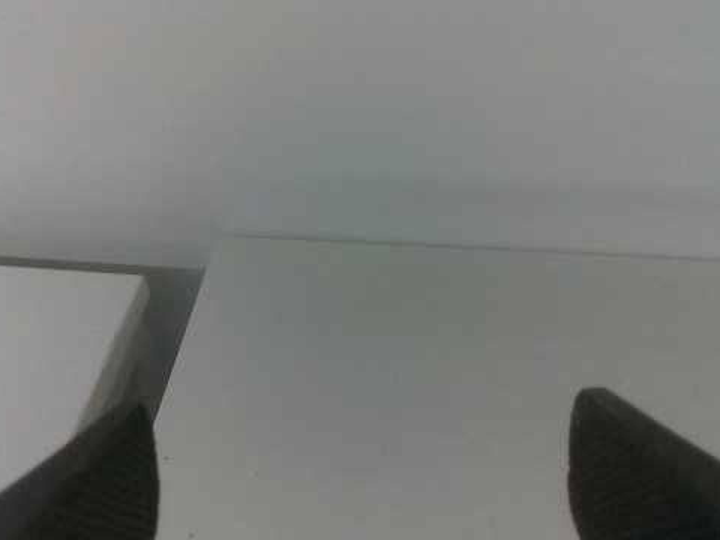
Measure how far pixel (243, 467) and pixel (614, 123) are from each other.
A. 37.9 cm
B. 131.6 cm
C. 245.2 cm
D. 70.6 cm
A.
What's the distance from my viewpoint to pixel (204, 225)?
A. 64.6 cm
B. 31.6 cm
C. 15.4 cm
A.
Pixel (75, 117) is how far from the camera?
A. 171.3 cm
B. 32.4 cm
C. 98.4 cm
D. 56.5 cm
D.
